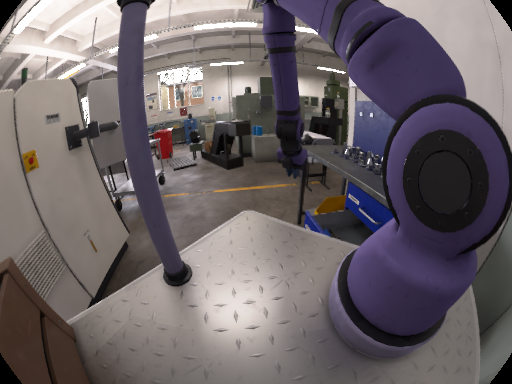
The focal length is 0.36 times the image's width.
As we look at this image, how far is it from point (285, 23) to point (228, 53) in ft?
28.774

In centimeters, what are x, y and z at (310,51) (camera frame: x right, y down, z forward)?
(265.0, -683.2, 674.6)

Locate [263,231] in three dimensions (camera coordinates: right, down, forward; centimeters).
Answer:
(1.5, 8.2, 37.0)

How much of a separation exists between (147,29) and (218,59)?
382.3 centimetres

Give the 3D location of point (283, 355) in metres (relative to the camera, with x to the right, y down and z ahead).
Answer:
(0.031, 0.185, 0.146)

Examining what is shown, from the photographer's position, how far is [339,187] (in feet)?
9.381

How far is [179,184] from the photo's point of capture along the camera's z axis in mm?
3224

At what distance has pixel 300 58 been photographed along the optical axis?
23.095ft

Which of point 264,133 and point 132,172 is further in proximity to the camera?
point 264,133

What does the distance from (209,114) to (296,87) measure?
25.971ft

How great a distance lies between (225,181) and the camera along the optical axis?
3.259 meters

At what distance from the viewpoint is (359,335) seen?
0.129 meters

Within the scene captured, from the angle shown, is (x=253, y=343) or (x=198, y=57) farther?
(x=198, y=57)

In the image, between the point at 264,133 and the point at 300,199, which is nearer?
the point at 300,199

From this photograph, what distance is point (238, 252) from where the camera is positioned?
0.315 metres

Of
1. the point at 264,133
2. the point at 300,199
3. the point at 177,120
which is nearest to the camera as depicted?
the point at 300,199

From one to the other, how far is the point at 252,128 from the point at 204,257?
4425 mm

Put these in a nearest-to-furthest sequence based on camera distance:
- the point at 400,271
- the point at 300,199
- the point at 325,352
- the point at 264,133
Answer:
the point at 400,271
the point at 325,352
the point at 300,199
the point at 264,133

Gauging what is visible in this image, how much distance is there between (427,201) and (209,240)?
0.347 meters

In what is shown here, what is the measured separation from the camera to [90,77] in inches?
176.75

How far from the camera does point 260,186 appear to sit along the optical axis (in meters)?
2.995

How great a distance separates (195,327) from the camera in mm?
179

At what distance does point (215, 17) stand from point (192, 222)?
19.025 ft
